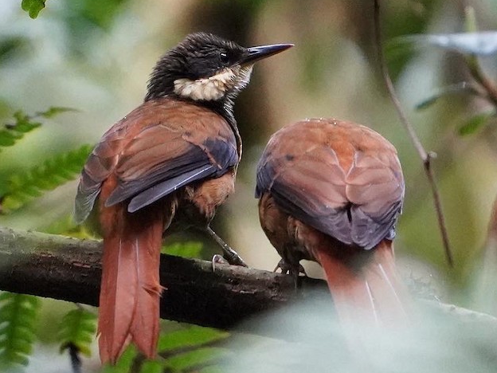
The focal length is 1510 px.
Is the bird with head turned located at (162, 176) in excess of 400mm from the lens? yes
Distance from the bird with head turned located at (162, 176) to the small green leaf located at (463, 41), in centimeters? 22.1cm
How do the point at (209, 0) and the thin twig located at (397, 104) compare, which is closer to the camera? the thin twig located at (397, 104)
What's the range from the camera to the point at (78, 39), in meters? 1.018m
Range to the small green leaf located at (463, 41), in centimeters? 81.6cm
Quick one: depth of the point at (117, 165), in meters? 0.666m
